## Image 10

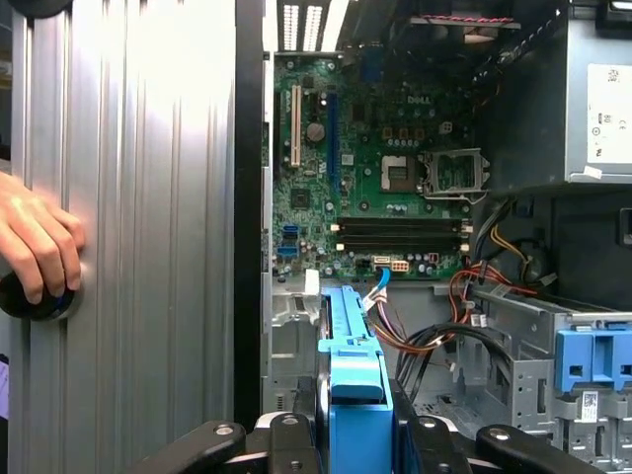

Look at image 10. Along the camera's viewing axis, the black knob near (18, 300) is 38.0 cm out.
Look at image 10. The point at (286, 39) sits 39.3 cm from the camera.
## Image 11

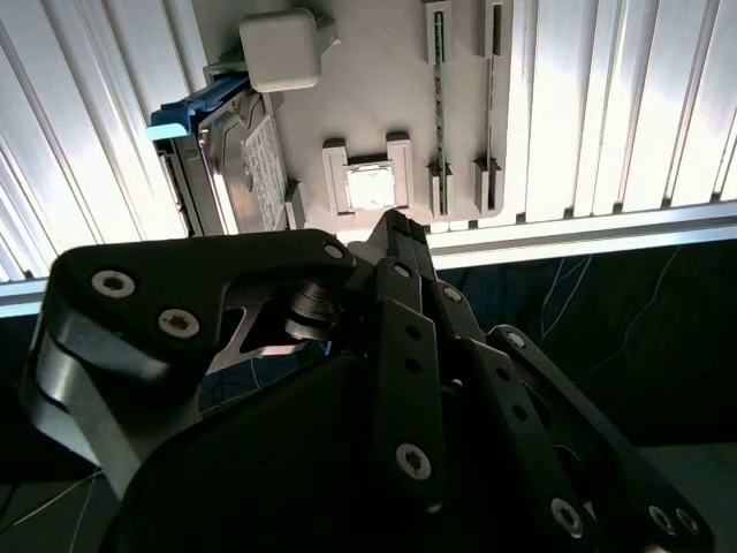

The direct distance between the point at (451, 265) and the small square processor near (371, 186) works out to 10.9 cm.
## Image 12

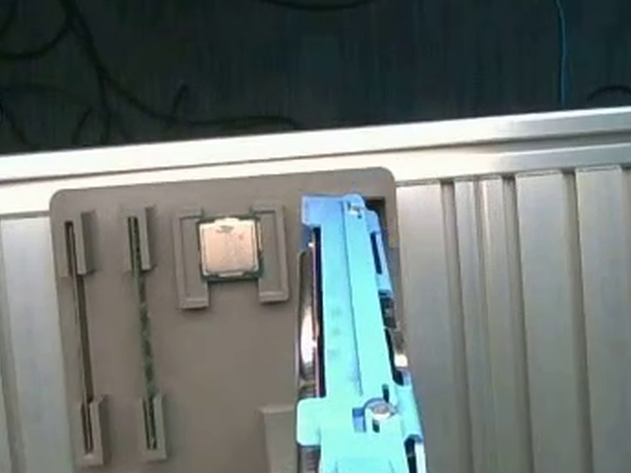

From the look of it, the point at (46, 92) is 123.4 cm from the camera.
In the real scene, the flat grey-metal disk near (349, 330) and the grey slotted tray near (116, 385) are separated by 29.4 cm, point to point.
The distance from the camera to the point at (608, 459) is 47.5 cm.
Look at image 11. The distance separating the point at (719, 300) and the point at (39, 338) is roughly 180.3 cm.
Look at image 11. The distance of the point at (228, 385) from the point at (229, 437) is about 159.8 cm.
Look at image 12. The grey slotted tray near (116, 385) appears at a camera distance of 43.4 cm.
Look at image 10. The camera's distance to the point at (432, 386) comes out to 46.5 cm.
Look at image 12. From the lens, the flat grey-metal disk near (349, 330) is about 17.8 cm away.
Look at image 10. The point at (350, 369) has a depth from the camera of 13.7 cm.
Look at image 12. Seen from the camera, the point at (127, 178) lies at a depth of 44.4 cm.
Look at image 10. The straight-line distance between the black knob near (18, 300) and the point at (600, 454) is 54.3 cm.
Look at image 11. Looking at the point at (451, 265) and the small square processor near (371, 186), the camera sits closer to the small square processor near (371, 186).
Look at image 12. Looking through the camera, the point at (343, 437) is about 13.6 cm away.
